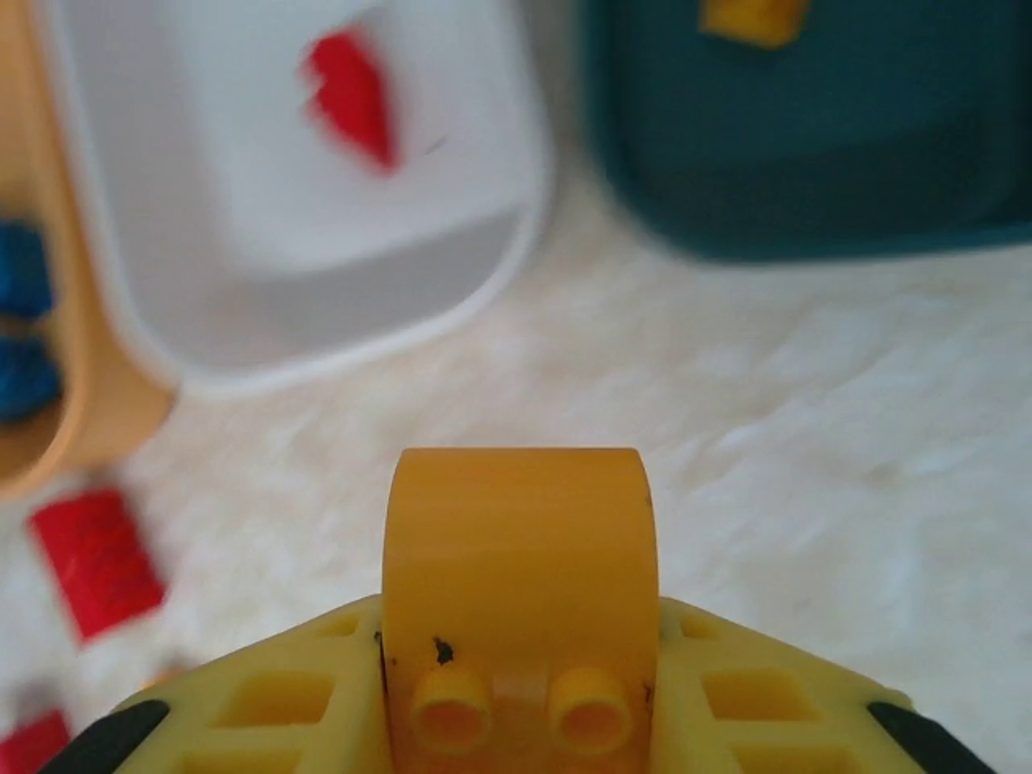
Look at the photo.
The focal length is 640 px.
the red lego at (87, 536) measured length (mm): 57
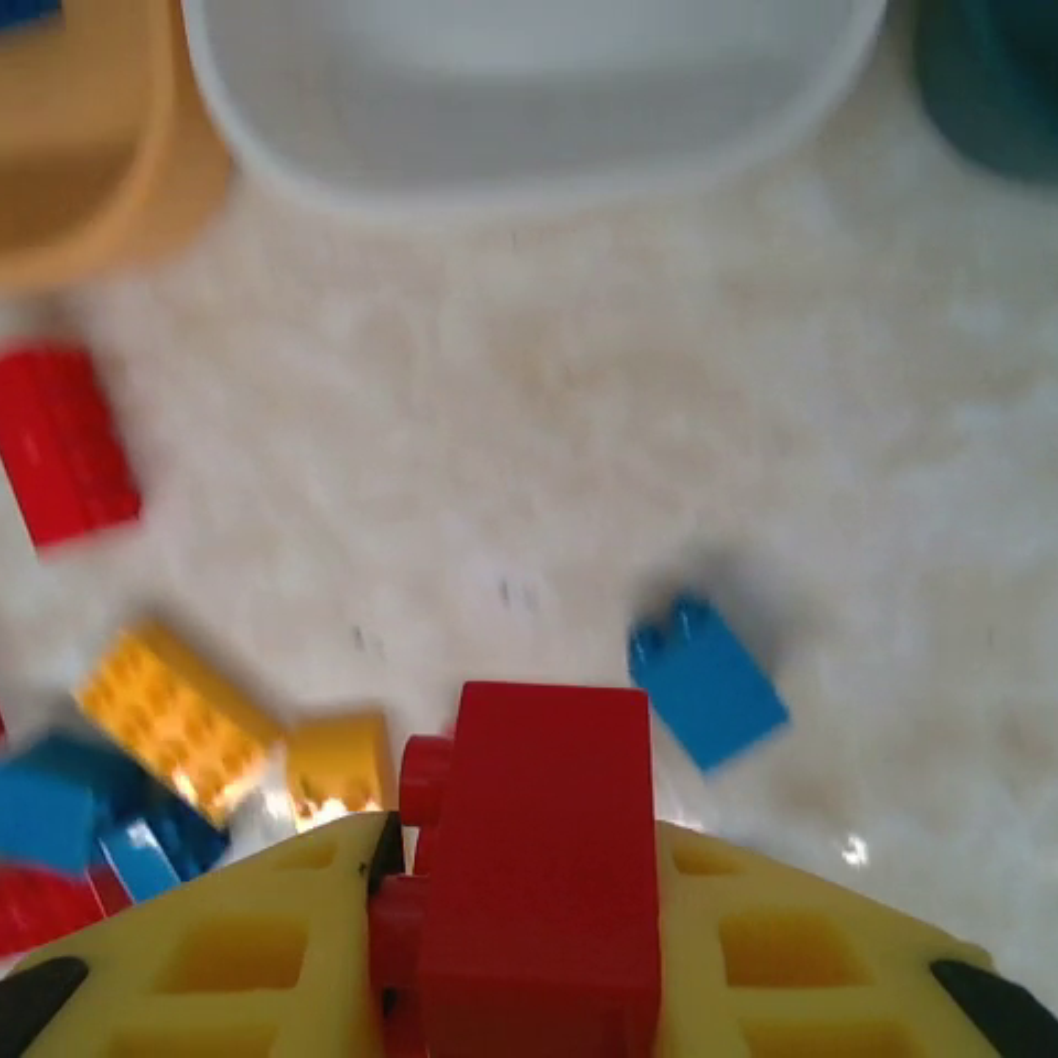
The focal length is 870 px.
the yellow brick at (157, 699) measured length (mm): 63
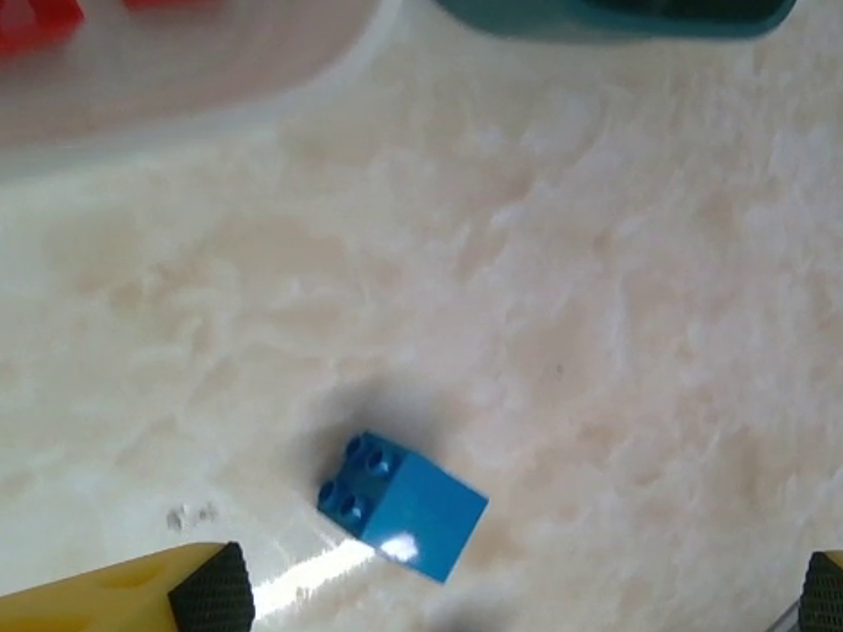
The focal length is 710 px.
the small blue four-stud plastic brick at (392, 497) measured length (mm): 48
